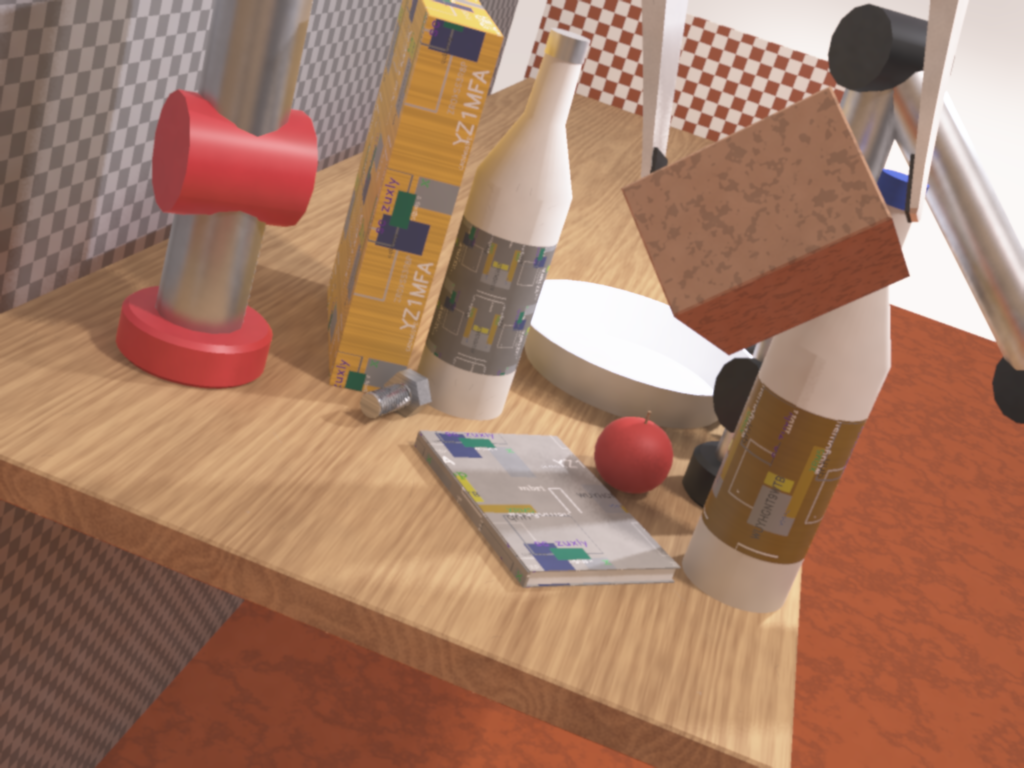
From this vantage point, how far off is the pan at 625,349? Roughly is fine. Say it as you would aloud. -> One hundred twenty-seven centimetres
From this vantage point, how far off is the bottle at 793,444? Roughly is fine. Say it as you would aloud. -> Eighty-three centimetres
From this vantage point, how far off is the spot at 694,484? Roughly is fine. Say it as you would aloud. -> One hundred one centimetres
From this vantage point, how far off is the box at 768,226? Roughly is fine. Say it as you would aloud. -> Forty-one centimetres
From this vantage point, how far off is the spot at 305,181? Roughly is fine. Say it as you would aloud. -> Ninety-one centimetres
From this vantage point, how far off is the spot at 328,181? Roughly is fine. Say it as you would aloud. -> One hundred fifty-one centimetres
